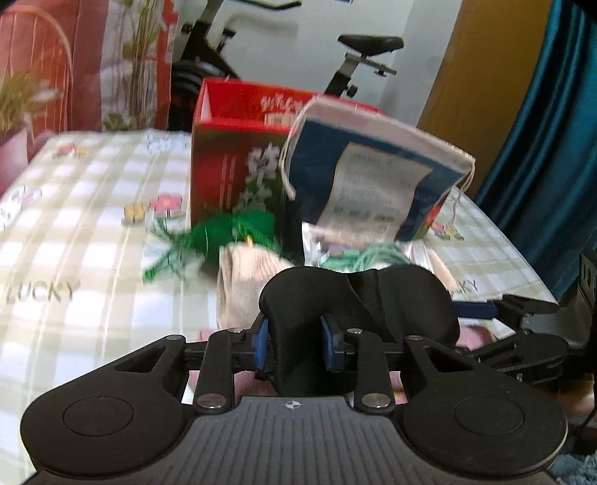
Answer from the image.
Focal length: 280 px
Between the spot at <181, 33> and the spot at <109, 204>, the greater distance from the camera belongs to the spot at <181, 33>.
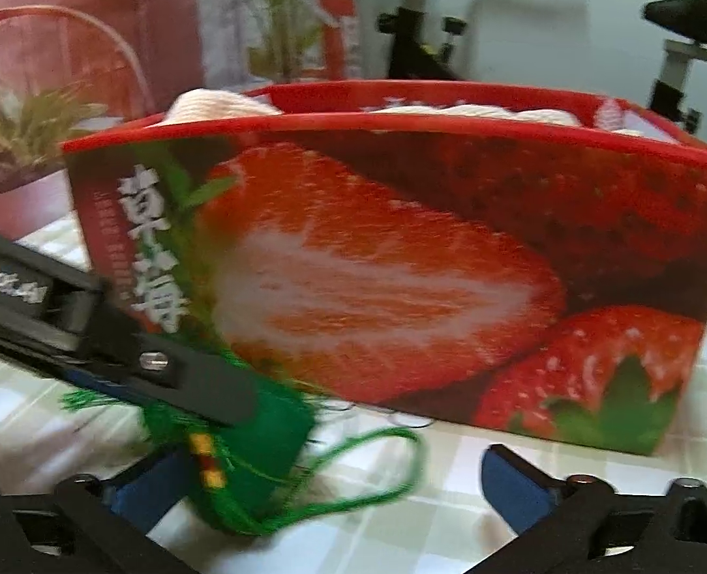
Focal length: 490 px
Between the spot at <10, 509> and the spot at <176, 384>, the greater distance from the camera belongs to the spot at <176, 384>.
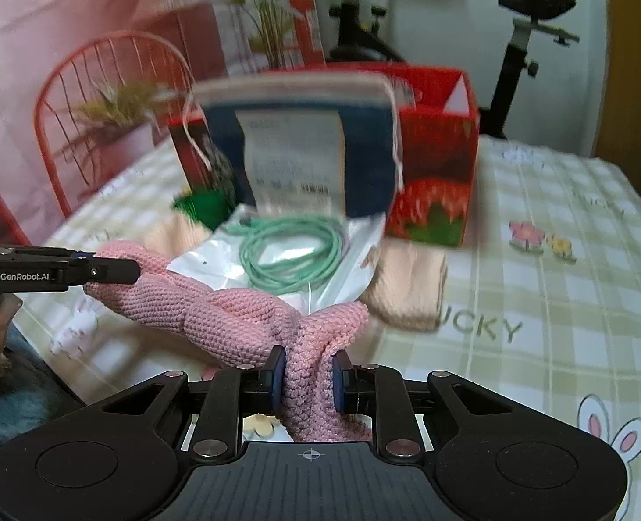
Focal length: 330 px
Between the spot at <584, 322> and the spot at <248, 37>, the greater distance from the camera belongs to the spot at <248, 37>.
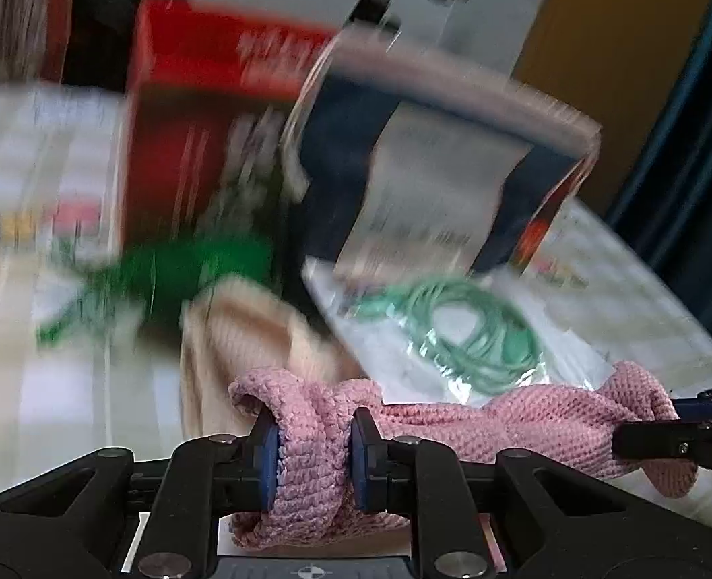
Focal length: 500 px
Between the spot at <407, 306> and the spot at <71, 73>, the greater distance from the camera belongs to the spot at <71, 73>.
